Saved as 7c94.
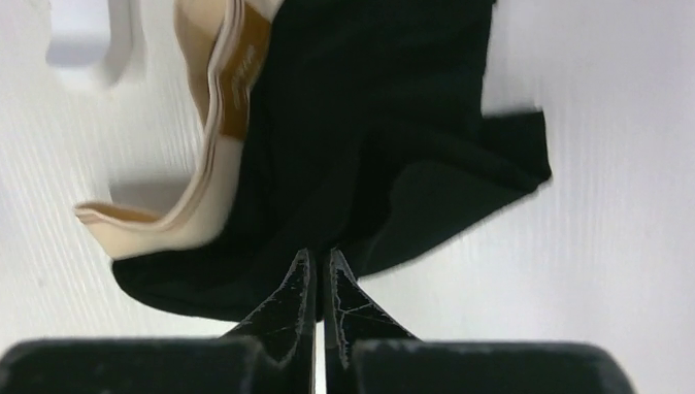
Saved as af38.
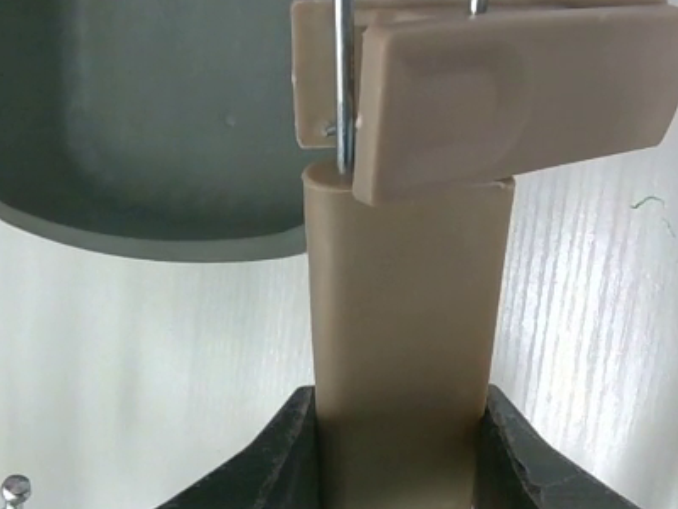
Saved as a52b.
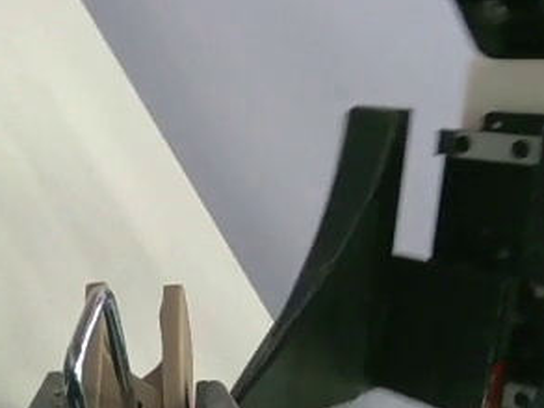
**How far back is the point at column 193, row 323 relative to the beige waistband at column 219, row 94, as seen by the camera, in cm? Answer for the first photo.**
6.9 centimeters

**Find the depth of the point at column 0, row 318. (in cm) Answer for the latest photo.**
39.0 centimeters

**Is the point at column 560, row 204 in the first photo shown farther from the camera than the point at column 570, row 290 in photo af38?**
No

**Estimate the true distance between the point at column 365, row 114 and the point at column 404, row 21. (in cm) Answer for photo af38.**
1.4 centimeters

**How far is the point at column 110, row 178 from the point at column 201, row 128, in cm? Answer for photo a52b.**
21.4 centimeters

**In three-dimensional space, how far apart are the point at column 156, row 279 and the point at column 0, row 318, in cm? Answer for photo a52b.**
18.7 centimeters

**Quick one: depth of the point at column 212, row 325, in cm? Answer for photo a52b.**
61.8 centimeters

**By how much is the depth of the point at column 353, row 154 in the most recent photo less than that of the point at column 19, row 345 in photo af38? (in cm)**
17.5 centimeters

